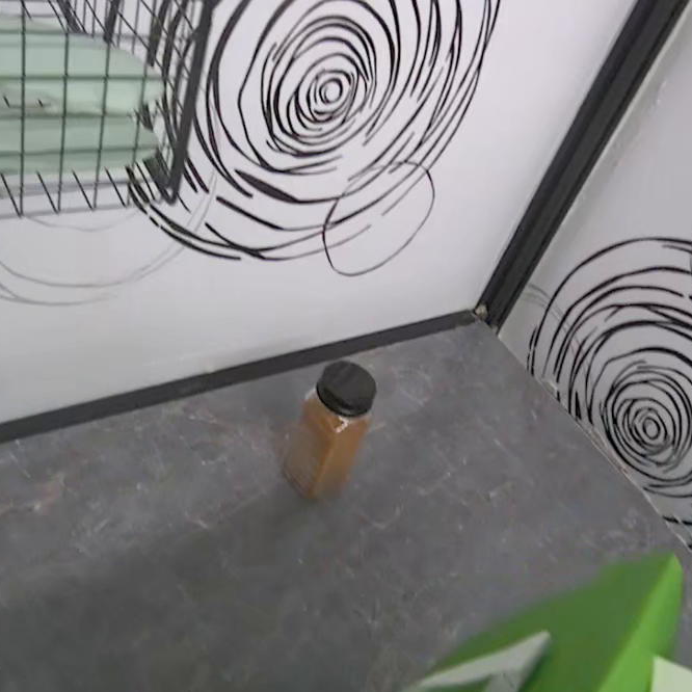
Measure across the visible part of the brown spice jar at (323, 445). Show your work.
Actual span ≈ 11.1 cm
Opposite edges: (303, 495), (356, 365)
Apparent span = sqrt((356 - 303)^2 + (495 - 365)^2) = 140 px
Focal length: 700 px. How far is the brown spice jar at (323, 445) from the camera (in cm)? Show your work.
Depth = focal length * actual span / apparent span = 700 * 11.1 / 140 = 55.5 cm
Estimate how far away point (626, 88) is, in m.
0.653
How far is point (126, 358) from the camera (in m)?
0.592
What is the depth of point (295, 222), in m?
0.594
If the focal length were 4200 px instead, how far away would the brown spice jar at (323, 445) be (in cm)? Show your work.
Depth = focal length * actual span / apparent span = 4200 * 11.1 / 140 = 333.0 cm
